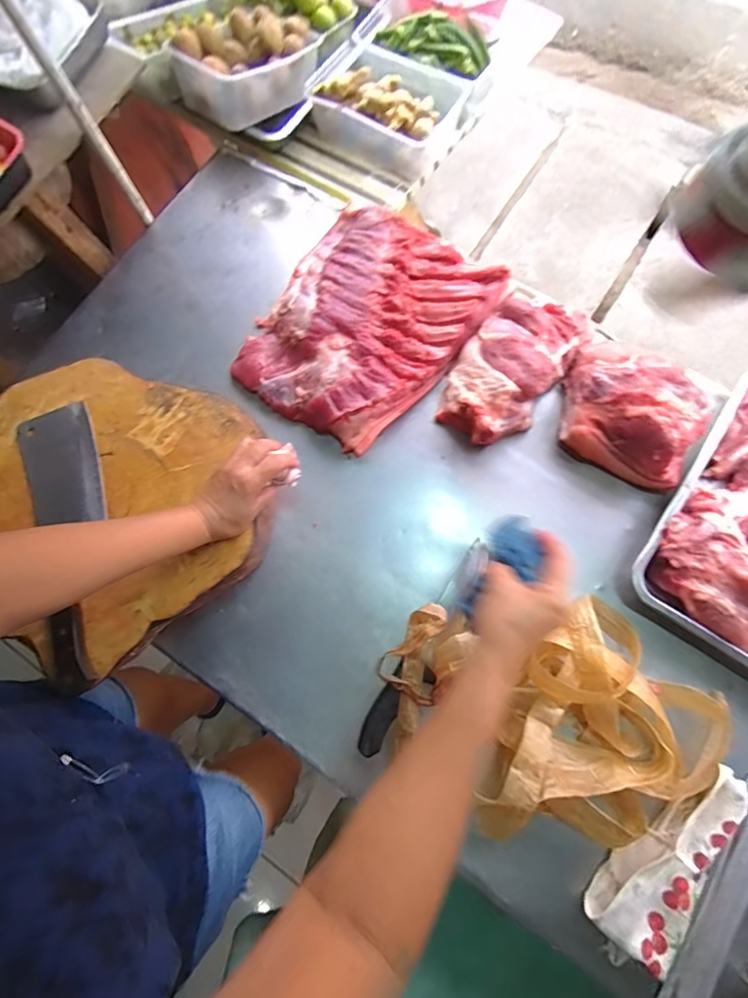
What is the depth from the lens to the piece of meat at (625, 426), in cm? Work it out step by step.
Edge pixels: (562, 378), (695, 443)
Physical span parallel to the image plane: about 20.9 cm
Apparent span = sqrt((695 - 562)^2 + (443 - 378)^2) = 148 px
Focal length: about 440 px
Depth = focal length * physical span / apparent span = 440 * 20.9 / 148 = 62.1 cm
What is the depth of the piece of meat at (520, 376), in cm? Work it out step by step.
Edge pixels: (559, 304), (468, 441)
Physical span parallel to the image plane: about 24.5 cm
Apparent span = sqrt((559 - 468)^2 + (441 - 304)^2) = 164 px
Depth = focal length * physical span / apparent span = 440 * 24.5 / 164 = 65.7 cm
